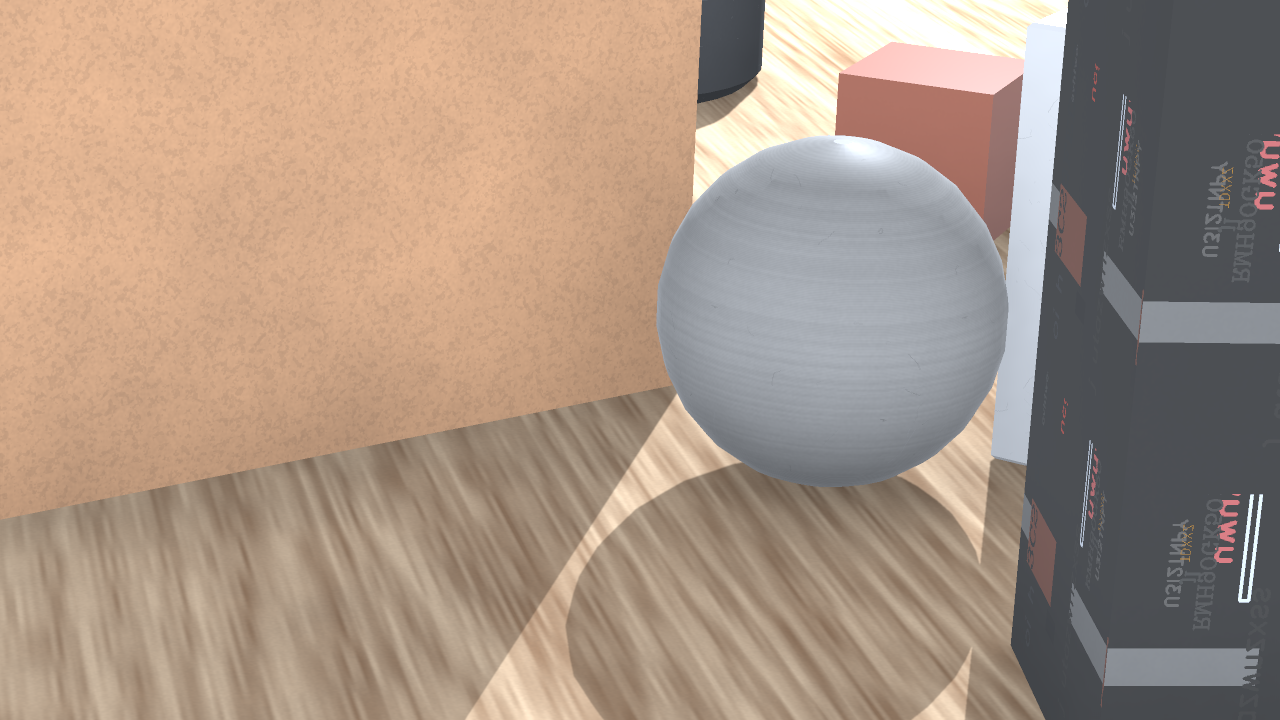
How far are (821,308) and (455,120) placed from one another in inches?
3.40

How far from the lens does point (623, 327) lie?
23.57 inches

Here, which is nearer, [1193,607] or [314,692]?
[1193,607]

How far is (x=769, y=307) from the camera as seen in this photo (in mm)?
524

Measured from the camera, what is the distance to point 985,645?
495 mm

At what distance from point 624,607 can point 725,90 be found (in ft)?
1.17

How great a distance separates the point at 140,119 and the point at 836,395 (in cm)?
13.4

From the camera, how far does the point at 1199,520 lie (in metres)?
0.42

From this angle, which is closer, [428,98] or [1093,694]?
[1093,694]

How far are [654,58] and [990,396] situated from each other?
102 mm

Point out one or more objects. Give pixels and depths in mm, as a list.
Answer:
- ball (832, 311): 521 mm

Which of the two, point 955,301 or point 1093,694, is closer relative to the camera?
point 1093,694

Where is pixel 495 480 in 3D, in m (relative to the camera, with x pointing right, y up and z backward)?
(-0.028, -0.023, -0.557)

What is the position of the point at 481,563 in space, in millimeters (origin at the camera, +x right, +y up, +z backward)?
(-28, -36, -519)

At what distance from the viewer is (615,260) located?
1.944 feet

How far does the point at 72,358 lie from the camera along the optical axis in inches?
20.79

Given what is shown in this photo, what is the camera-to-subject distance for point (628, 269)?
595 mm

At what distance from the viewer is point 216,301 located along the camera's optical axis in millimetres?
542
